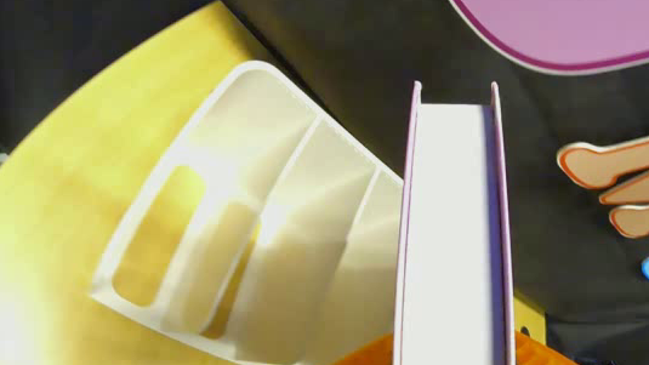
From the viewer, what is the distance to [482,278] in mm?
111

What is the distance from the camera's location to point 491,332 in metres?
0.101

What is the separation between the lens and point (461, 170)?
134mm

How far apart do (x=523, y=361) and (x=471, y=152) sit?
0.286 feet

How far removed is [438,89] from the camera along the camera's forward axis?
384 mm

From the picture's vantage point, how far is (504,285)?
0.107 m

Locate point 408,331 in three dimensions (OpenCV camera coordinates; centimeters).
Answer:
(2.2, 5.1, 11.0)

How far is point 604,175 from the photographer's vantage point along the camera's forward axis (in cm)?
36.8

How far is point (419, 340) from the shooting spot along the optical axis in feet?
0.351

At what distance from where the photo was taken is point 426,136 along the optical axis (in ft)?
0.480

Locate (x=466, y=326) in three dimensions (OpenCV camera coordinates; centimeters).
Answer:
(3.9, 4.9, 10.4)

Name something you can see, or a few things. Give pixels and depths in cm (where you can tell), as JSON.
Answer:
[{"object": "wooden table", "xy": [49, 266]}, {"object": "book", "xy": [454, 290], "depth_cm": 11.2}, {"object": "white bookshelf", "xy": [255, 229]}]
